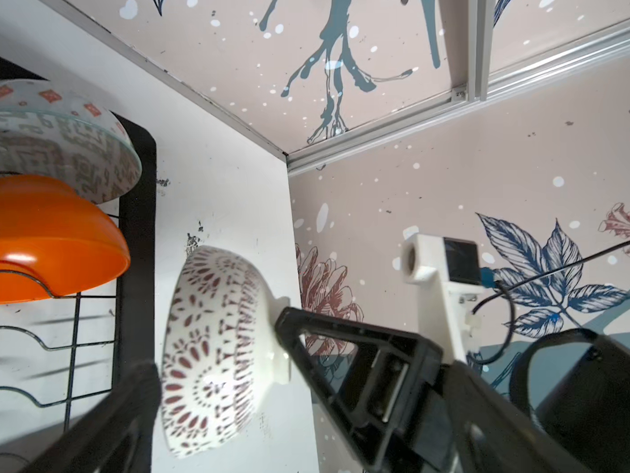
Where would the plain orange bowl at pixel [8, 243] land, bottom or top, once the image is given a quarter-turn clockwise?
Top.

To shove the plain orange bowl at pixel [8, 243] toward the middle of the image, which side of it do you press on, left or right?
Left.

